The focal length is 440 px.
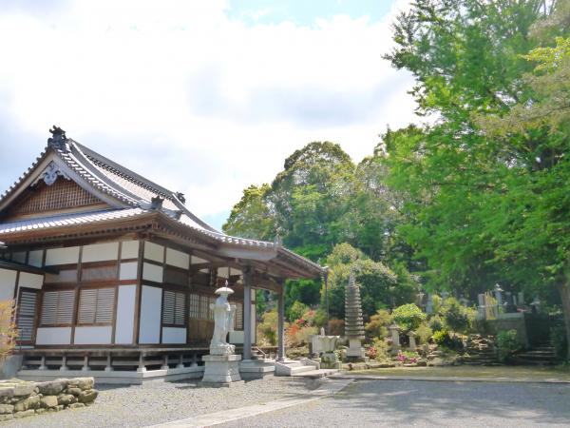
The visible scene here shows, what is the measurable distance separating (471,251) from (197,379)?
10.2m

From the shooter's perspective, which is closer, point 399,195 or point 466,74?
point 466,74

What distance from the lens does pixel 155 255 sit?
1317 centimetres

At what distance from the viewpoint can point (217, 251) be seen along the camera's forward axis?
45.9 feet

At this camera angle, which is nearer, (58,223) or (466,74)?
(58,223)

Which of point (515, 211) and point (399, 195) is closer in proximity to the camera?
point (515, 211)

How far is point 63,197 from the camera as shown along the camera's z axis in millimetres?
15812

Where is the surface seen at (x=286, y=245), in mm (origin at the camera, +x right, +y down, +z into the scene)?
(148, 3313, 45406)

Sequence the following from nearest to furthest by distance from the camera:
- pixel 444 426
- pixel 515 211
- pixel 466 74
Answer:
1. pixel 444 426
2. pixel 515 211
3. pixel 466 74

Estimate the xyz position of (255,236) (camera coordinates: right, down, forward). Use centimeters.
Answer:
(-317, 237, 4625)

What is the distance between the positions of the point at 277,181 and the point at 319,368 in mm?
32256

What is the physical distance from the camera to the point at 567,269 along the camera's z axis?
1399 cm

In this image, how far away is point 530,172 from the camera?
1420cm

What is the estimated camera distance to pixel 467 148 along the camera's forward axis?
15.3 metres

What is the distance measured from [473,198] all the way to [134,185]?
541 inches

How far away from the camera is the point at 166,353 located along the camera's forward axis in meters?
12.7

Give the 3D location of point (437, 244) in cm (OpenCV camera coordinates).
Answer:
(537, 109, 1538)

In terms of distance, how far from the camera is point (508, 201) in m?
12.7

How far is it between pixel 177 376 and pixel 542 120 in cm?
1182

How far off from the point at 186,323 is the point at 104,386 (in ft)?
11.0

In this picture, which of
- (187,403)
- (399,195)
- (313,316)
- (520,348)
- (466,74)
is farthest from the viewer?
(399,195)

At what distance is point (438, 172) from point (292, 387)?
882cm

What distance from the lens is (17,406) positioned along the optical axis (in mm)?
7367
